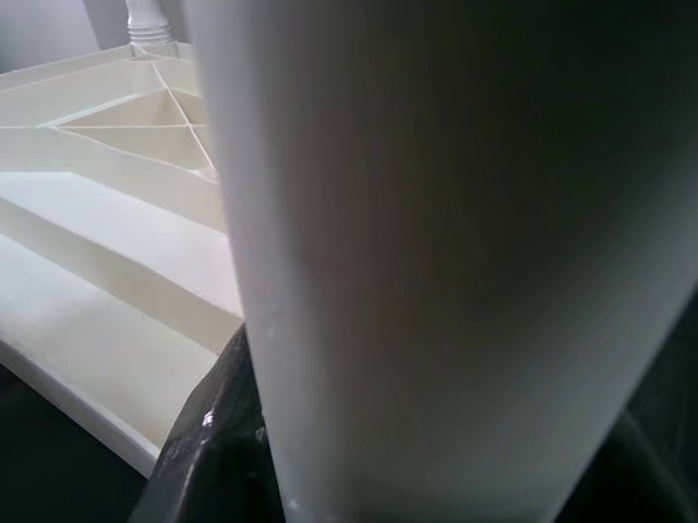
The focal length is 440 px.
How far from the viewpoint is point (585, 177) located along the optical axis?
0.047m

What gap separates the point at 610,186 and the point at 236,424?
0.055 meters

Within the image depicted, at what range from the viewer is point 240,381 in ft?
0.206

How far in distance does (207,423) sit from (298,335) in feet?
0.058

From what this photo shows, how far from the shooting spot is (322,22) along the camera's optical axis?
42 mm

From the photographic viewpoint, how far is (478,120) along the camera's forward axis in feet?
0.139

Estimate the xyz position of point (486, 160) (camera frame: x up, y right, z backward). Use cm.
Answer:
(1.0, 1.4, -4.4)

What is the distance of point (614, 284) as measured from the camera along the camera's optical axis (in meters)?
0.056

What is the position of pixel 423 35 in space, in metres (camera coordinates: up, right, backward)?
(0.020, 0.007, -0.040)

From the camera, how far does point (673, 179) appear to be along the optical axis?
51 millimetres

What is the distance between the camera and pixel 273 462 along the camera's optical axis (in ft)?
0.206

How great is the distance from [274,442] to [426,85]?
5.1cm

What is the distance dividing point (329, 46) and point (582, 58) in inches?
0.94

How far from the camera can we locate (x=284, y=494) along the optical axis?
2.55 inches

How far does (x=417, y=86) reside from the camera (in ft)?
0.138

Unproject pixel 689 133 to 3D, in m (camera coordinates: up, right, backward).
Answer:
(0.013, 0.037, -0.047)
